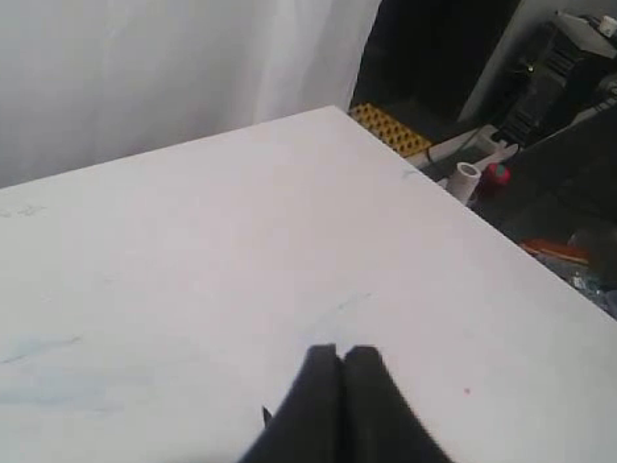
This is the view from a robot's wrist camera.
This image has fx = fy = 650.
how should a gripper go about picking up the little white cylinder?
come in from above with the jaws open, close gently around its sides and lift straight up so it doesn't bump the things next to it.

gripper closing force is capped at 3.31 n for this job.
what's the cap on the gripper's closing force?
it's capped at 3.31 n.

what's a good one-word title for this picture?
workspace

what is distance of point (545, 323) to the camera
I need it in meters. Reply in plain English.
Looks like 0.65 m.

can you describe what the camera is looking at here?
a big, mostly empty white surface with a few faint smudges fills most of the view, with a pale wall or panel behind it. past its right edge there's a dark, cluttered area with a yellowish strip with holes in it, a small white cylinder and something red. a dark, blurry shape pokes in at the bottom.

